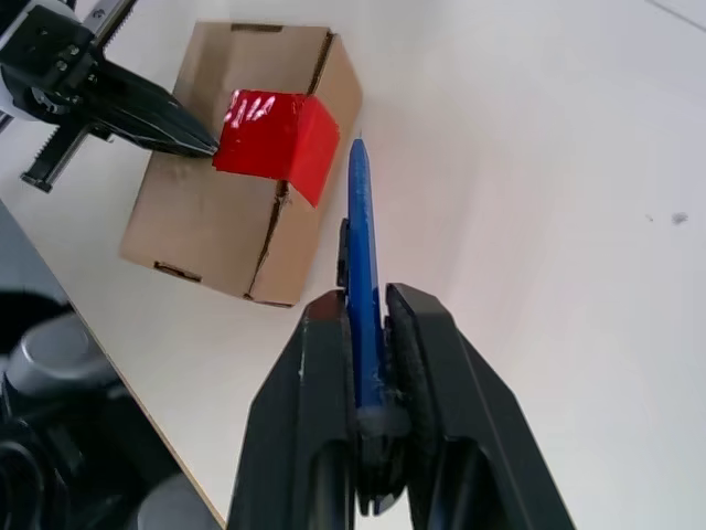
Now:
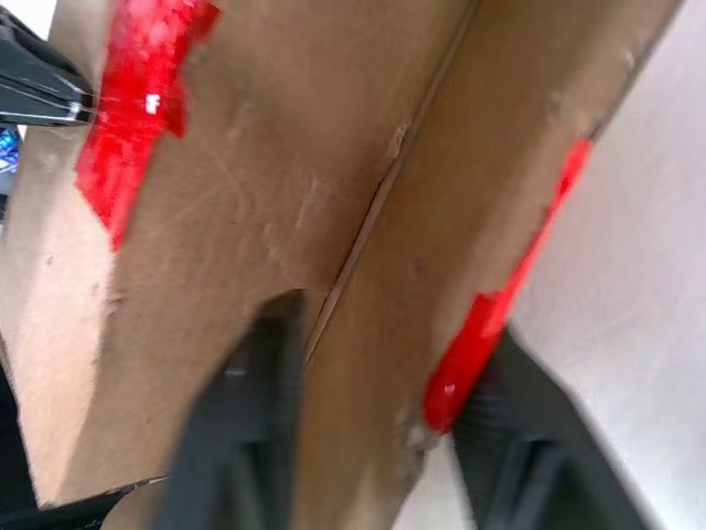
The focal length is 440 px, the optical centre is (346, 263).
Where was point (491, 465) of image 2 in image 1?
on the gripper
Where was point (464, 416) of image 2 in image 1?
on the gripper
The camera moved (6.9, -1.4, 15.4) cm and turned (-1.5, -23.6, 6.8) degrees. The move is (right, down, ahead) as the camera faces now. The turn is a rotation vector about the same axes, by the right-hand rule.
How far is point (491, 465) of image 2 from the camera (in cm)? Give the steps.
In image 1: it moves with the camera, so can't triangulate
Estimated depth ≈ 6.1 cm
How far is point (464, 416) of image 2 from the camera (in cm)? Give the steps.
In image 1: it moves with the camera, so can't triangulate
Estimated depth ≈ 6.2 cm
